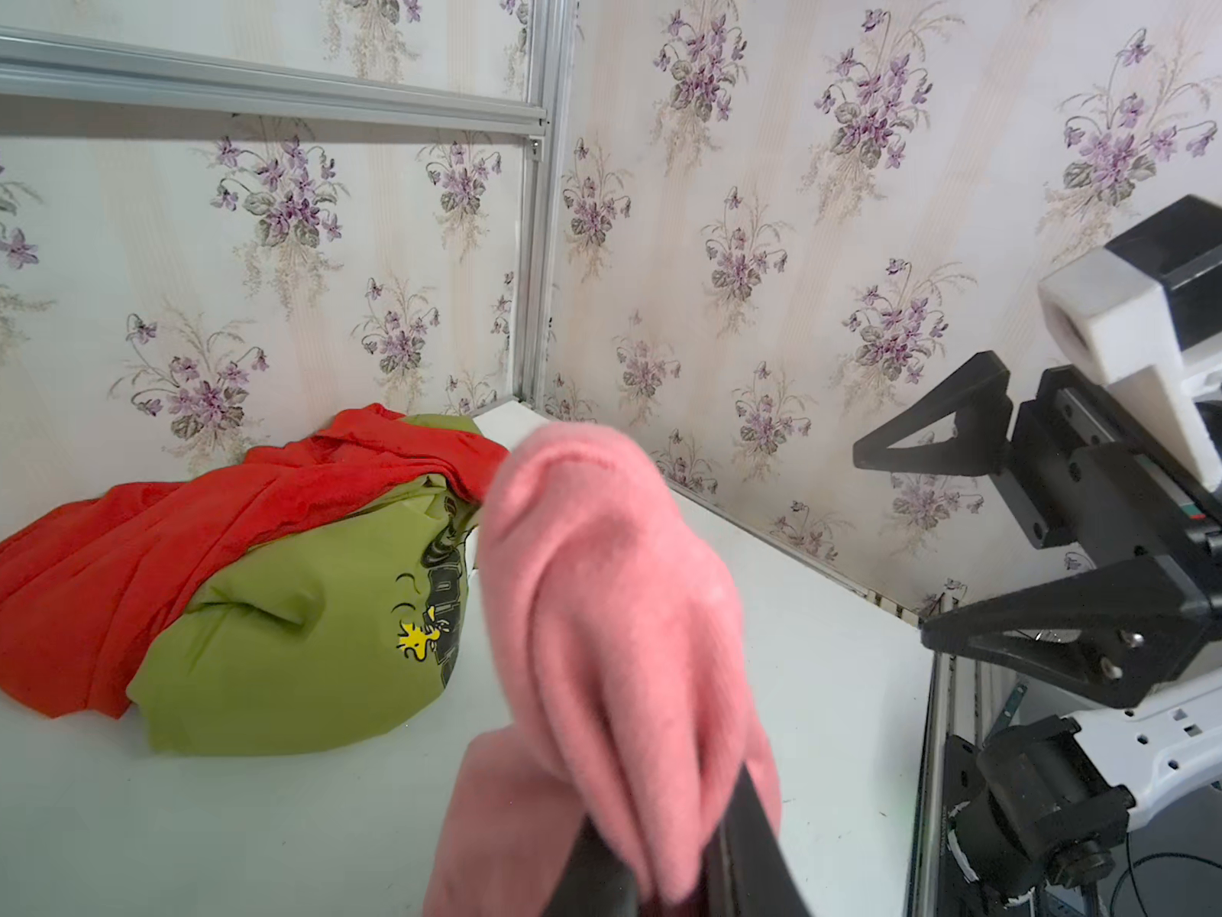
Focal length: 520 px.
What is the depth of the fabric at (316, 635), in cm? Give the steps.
Real size ≈ 15.8 cm
Edge pixels: (276, 541), (361, 739)
Size in the image = √((361 - 276)² + (739 - 541)²) = 215 px
Depth = focal length × real size / size in the image = 520 × 15.8 / 215 = 38.2 cm
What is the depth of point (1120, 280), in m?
0.157
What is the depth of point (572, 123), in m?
0.716
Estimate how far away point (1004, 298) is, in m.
0.570
